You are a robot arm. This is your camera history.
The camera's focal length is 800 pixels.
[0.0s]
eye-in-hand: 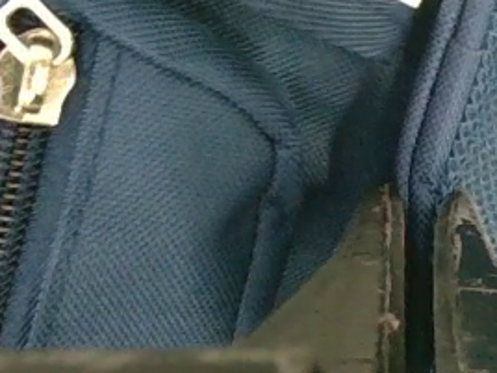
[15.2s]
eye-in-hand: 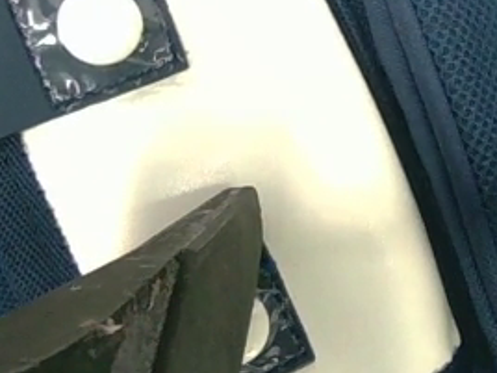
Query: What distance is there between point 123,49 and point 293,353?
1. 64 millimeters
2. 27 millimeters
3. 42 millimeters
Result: 1
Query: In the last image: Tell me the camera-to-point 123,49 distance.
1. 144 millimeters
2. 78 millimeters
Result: 1
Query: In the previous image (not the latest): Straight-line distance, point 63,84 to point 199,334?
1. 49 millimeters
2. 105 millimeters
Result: 1
